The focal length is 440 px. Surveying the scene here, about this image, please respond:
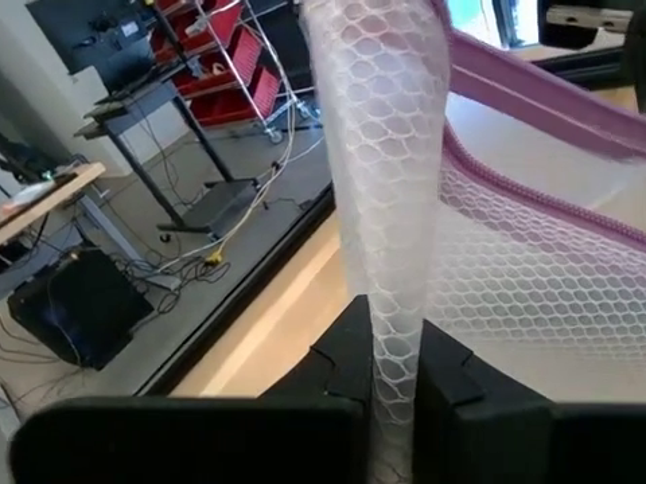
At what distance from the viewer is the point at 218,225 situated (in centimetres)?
284.5

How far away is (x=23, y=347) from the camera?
7.975 feet

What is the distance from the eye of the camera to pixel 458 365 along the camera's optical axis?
6.9 cm

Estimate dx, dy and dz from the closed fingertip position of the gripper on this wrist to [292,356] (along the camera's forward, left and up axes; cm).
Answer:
(27.8, 4.0, -8.2)

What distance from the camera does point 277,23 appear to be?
11.545 ft

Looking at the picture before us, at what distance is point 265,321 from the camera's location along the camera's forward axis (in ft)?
1.450

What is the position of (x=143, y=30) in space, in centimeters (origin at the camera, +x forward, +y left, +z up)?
(240.2, 98.0, 115.8)

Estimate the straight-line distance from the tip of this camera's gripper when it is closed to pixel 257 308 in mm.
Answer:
370

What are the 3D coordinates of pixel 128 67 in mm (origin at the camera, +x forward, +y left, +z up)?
(2405, 1061, 952)

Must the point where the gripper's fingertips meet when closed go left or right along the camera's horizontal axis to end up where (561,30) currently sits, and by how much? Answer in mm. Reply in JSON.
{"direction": "right", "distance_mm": 139}

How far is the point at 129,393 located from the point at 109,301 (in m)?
0.549

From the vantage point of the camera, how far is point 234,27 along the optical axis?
342.3cm

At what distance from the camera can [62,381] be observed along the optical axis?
228.0 centimetres

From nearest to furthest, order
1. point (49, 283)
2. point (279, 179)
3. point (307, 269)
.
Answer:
point (307, 269), point (49, 283), point (279, 179)

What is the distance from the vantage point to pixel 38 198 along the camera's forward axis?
213.0cm

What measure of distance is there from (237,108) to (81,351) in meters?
2.362

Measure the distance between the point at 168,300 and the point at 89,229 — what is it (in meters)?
0.623

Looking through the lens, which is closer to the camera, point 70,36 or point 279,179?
point 70,36

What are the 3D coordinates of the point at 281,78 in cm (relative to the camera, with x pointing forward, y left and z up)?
(379.2, 35.2, 141.6)

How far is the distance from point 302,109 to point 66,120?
6.612ft

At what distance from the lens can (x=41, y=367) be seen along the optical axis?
2.453m

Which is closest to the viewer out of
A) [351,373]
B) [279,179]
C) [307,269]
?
[351,373]

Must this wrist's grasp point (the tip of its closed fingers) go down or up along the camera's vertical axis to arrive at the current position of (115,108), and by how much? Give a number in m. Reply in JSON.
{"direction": "up", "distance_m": 0.732}

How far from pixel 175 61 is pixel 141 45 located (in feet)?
0.621

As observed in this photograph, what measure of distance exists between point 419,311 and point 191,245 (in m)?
2.887

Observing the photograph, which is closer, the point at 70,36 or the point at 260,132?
the point at 70,36

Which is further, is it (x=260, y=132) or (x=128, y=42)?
(x=260, y=132)
